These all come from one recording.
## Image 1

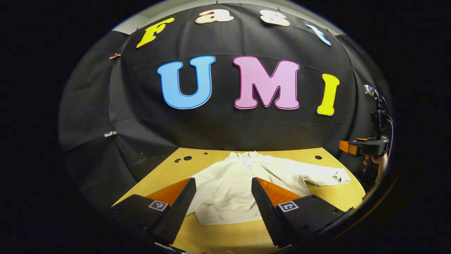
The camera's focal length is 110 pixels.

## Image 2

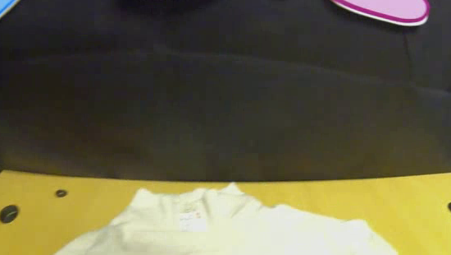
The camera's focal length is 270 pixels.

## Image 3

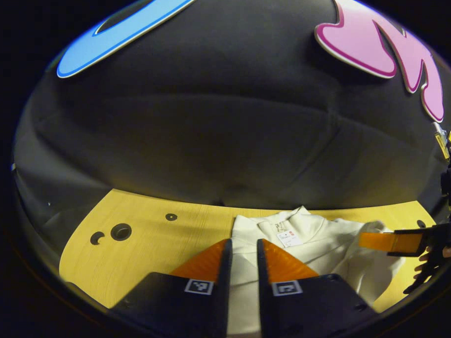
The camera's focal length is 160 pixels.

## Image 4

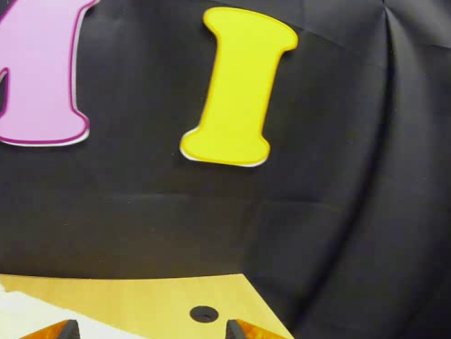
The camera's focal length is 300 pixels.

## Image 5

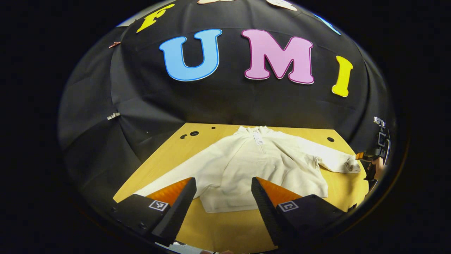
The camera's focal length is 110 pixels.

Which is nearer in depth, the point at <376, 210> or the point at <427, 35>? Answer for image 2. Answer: Looks like the point at <427, 35>.
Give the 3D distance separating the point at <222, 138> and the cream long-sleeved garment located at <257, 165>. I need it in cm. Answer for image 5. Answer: Roughly 24.1 cm in a straight line.
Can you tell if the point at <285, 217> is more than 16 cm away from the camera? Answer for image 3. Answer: yes
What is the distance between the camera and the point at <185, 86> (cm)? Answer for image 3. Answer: Close to 13.9 cm.
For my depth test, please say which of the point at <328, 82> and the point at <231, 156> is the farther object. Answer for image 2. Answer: The more distant is the point at <231, 156>.
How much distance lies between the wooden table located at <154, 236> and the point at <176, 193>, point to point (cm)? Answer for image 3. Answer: It's about 11.3 cm.
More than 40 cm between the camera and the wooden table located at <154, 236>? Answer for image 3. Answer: no
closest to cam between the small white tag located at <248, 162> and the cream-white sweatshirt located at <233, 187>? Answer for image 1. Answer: Should be the cream-white sweatshirt.
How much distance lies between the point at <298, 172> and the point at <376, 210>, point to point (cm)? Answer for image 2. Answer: Straight line: 15.5 cm.
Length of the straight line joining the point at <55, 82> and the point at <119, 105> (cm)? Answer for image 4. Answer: Straight line: 11.0 cm.
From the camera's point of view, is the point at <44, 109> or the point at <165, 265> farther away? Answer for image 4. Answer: Farther: the point at <165, 265>
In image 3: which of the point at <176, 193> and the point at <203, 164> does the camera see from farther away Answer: The more distant is the point at <176, 193>.
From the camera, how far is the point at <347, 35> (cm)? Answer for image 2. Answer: The point at <347, 35> sits about 26.2 cm away.
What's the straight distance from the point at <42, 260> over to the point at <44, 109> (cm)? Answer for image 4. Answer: About 35.5 cm, straight-line.
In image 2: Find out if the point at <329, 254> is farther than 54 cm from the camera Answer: no
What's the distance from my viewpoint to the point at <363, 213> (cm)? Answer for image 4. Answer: I'd say 64.0 cm.
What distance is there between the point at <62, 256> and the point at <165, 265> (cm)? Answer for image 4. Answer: ~22.5 cm
